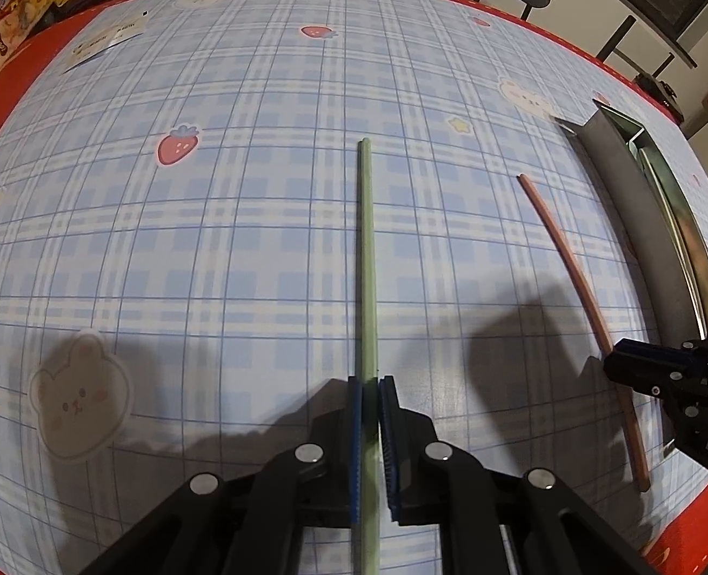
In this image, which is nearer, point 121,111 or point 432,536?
point 432,536

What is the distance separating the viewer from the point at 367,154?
0.170 metres

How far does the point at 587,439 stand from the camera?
0.439ft

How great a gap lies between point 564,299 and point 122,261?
9.07 inches

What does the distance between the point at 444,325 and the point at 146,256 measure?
0.462 feet

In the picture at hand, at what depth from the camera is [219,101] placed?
17.2 cm

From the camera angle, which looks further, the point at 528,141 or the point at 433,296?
the point at 528,141

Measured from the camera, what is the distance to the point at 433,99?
20.1cm

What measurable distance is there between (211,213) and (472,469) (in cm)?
14.6

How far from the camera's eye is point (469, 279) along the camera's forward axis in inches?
6.07

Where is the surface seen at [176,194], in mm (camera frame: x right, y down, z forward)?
(-89, -48, 146)

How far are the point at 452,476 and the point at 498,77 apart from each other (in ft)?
1.013

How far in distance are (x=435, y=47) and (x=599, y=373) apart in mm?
287

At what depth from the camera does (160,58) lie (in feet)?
0.610

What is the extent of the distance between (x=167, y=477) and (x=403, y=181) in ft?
0.586

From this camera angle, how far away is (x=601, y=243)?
7.24 inches

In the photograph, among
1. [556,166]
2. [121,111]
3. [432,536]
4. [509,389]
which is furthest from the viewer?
[556,166]

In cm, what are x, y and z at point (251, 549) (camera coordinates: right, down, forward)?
(-1.9, 4.7, 4.4)

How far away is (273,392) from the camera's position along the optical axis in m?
0.123

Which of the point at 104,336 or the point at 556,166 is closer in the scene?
the point at 104,336

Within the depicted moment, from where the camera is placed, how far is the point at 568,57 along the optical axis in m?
0.320

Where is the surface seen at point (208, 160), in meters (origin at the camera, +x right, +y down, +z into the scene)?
(-0.076, -0.068, 0.155)

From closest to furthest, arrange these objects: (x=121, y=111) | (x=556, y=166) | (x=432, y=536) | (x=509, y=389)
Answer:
(x=432, y=536), (x=509, y=389), (x=121, y=111), (x=556, y=166)
